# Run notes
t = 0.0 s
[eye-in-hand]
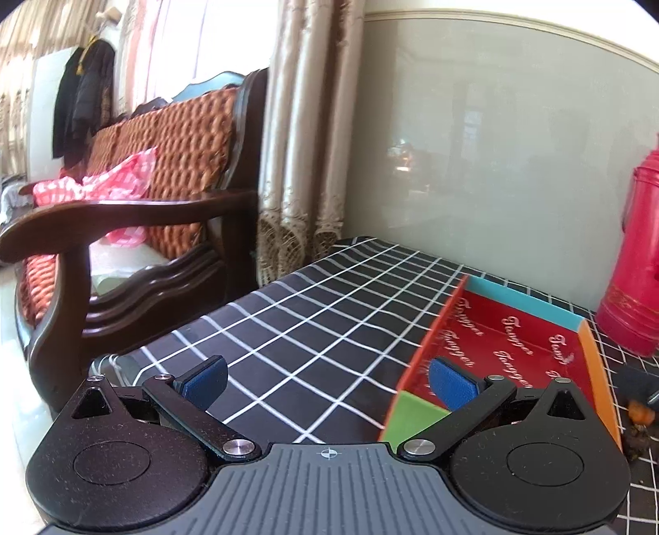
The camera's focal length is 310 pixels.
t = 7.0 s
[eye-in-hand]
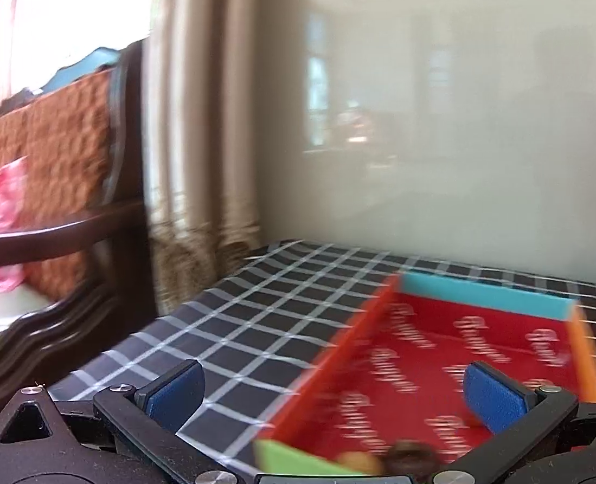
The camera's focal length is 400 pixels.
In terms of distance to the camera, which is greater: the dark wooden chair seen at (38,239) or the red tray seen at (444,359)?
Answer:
The dark wooden chair
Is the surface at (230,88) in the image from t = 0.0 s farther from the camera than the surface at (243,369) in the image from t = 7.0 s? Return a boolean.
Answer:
True
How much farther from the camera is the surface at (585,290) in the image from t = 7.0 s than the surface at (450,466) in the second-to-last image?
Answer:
37.4 centimetres
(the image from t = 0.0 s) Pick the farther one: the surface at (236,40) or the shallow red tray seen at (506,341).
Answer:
The surface at (236,40)
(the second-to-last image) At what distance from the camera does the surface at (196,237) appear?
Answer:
67.0 centimetres
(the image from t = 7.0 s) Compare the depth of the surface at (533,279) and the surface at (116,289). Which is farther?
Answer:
The surface at (116,289)
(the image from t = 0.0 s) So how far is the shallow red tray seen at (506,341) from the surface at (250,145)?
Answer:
63.8 centimetres
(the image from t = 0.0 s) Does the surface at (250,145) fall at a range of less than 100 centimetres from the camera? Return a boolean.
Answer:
True
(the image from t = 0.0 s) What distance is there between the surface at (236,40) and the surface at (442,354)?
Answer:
120.5 centimetres
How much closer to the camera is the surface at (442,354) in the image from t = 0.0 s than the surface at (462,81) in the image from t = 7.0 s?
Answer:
22.6 centimetres
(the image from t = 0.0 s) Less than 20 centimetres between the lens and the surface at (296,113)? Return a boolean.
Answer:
False
